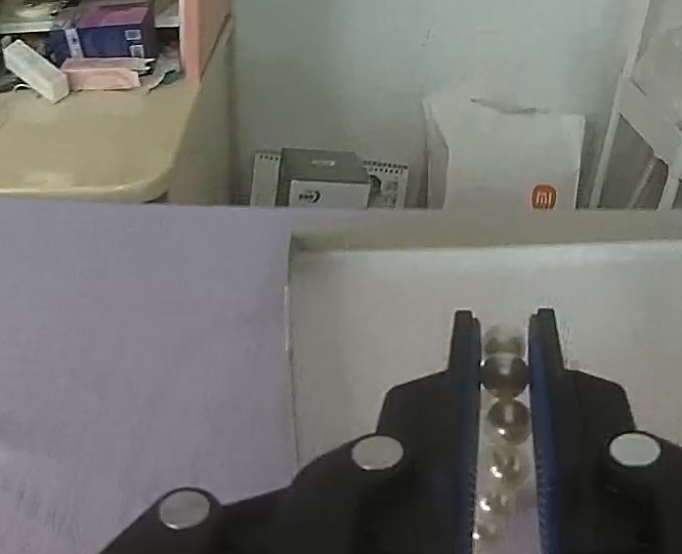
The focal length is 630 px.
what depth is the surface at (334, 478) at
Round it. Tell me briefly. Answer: 7 cm or so.
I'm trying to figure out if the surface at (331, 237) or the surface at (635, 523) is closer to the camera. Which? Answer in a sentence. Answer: I'd say the surface at (635, 523).
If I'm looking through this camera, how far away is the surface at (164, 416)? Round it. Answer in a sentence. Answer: I'd say 32 cm.
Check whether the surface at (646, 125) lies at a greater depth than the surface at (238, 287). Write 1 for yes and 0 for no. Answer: 1
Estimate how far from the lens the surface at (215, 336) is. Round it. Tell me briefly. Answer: 37 cm.
